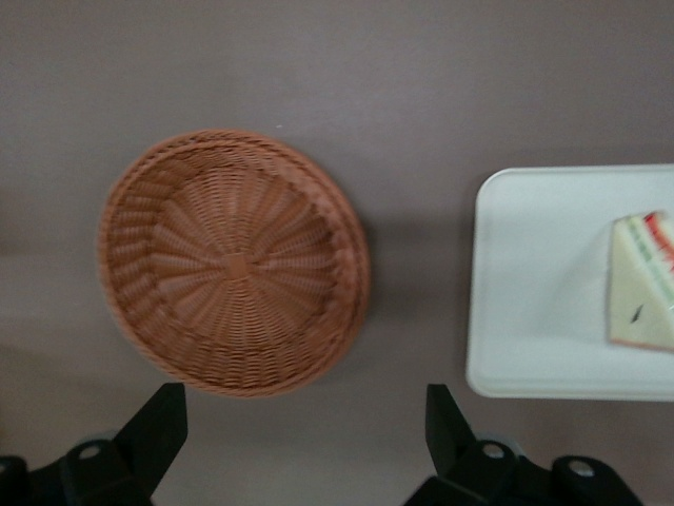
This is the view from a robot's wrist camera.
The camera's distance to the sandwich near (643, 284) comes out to 44.5cm.
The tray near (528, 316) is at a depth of 46.5cm.
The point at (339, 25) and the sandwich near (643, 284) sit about 42.6cm from each other.
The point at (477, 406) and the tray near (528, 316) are 12.9cm apart.
